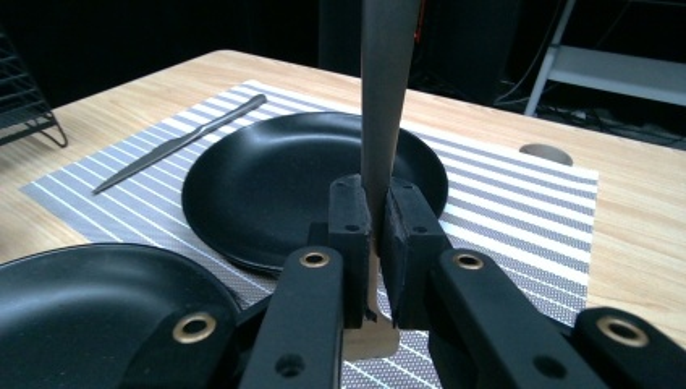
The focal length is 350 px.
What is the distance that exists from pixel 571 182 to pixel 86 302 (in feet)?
1.257

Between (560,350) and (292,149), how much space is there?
313 millimetres

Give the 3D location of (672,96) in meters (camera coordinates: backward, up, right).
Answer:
(-1.339, 0.374, 1.264)

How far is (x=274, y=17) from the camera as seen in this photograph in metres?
1.396

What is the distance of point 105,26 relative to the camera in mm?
942

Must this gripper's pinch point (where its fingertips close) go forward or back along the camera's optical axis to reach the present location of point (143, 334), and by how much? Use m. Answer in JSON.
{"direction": "forward", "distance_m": 0.074}

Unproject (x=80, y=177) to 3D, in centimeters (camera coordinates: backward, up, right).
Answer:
(-33.0, 1.6, -24.8)

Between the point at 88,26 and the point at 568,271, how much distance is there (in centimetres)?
115.1

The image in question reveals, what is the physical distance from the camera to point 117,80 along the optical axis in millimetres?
1024

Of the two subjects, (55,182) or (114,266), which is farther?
(55,182)

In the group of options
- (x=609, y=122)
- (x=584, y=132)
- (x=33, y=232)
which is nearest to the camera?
(x=33, y=232)

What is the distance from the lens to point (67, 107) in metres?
0.447

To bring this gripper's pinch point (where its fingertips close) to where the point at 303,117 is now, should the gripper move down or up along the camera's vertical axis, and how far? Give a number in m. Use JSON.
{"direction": "up", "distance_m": 0.086}

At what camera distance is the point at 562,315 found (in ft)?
0.706

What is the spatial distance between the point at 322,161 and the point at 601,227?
236 millimetres

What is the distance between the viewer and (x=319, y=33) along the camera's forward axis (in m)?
1.354

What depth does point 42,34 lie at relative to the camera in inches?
32.03

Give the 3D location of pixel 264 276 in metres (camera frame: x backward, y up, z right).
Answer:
(-0.240, -0.056, -0.053)

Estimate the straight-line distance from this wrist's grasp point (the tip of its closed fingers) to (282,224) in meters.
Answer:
0.163

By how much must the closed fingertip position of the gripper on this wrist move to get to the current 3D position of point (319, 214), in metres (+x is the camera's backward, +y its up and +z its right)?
(-0.162, -0.009, -0.026)

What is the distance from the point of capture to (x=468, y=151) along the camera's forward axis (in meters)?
0.360

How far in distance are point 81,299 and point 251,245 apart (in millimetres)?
101

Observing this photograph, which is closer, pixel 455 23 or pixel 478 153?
pixel 478 153

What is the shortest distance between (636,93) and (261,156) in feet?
5.492

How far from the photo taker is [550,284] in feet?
0.764

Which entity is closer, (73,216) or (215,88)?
(73,216)

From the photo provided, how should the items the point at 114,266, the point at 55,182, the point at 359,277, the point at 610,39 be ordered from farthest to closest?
the point at 610,39 > the point at 55,182 > the point at 114,266 > the point at 359,277
